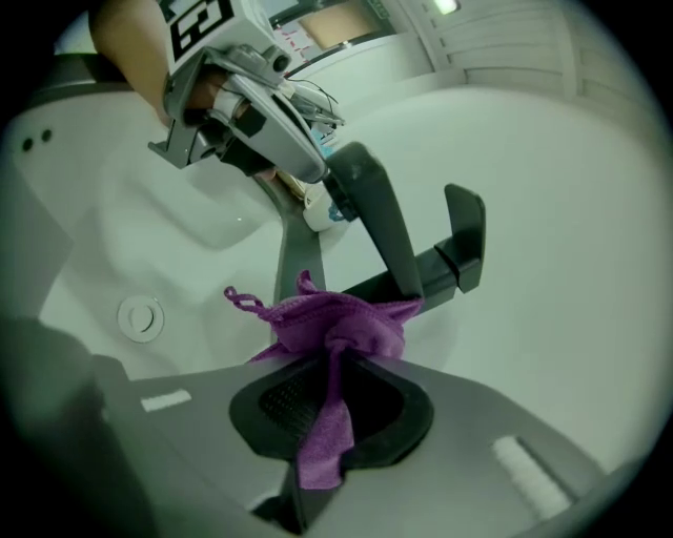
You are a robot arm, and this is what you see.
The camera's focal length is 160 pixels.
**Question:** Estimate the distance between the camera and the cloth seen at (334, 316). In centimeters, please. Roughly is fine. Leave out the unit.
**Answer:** 11

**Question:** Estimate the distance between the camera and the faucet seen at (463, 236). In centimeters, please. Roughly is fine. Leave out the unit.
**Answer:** 11

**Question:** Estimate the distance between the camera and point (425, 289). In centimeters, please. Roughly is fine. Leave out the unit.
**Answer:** 12

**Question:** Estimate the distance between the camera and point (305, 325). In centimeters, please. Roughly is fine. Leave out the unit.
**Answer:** 11

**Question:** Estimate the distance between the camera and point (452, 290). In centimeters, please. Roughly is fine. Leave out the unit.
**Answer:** 12

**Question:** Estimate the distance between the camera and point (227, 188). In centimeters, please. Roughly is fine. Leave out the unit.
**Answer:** 25

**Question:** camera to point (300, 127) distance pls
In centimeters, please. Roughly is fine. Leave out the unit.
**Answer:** 12

